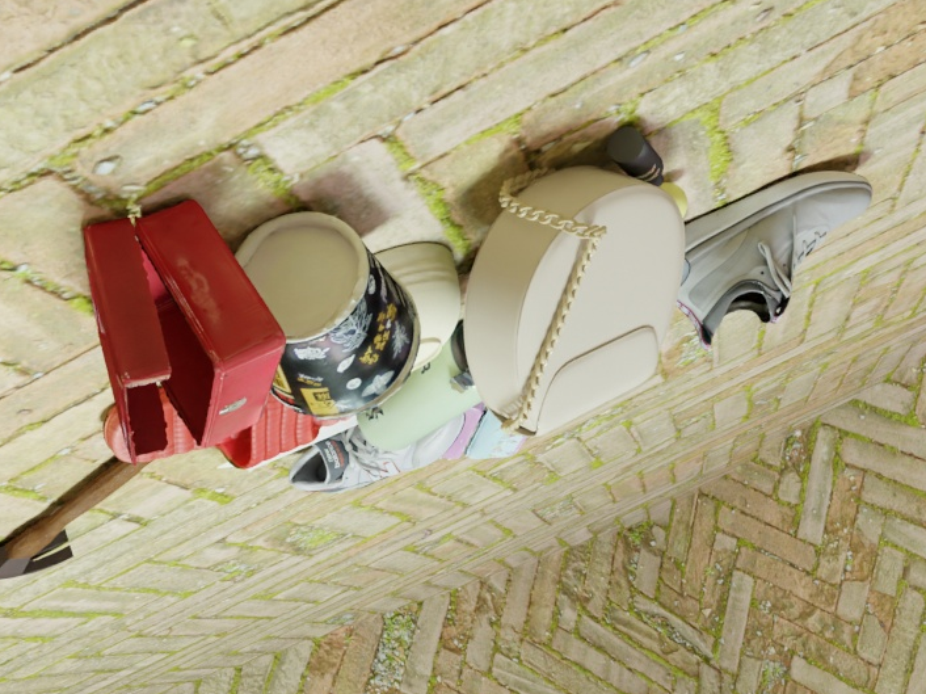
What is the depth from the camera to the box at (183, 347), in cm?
82.0
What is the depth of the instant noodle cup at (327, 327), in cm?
88.7
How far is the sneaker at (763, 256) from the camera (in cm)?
126.7
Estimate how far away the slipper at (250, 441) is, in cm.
110.7
